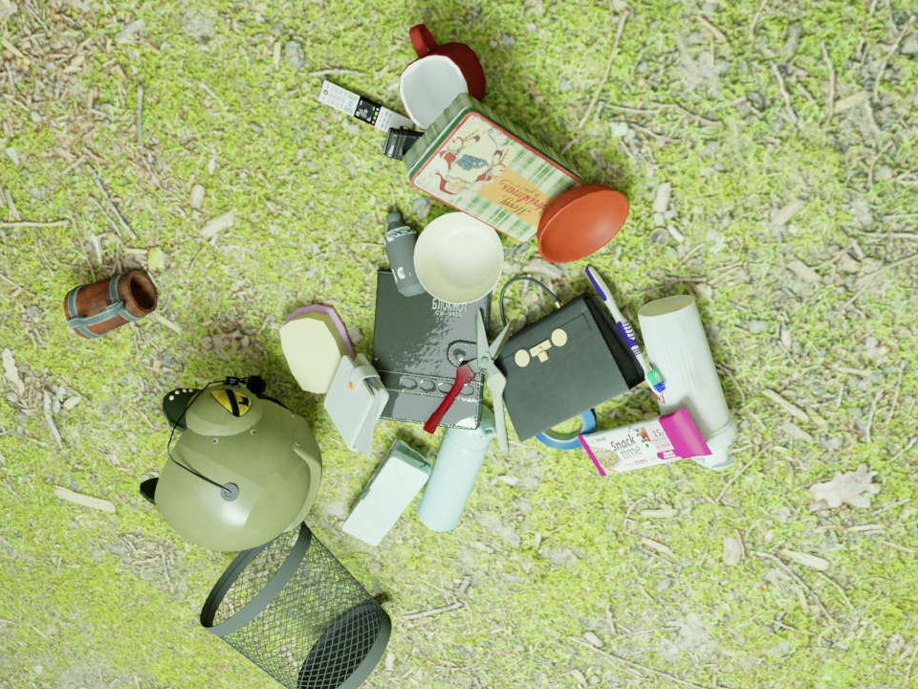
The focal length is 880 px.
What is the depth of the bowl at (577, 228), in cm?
106.7
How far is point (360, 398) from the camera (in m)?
1.187
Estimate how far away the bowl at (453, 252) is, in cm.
112.5
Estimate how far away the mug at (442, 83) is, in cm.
102.1
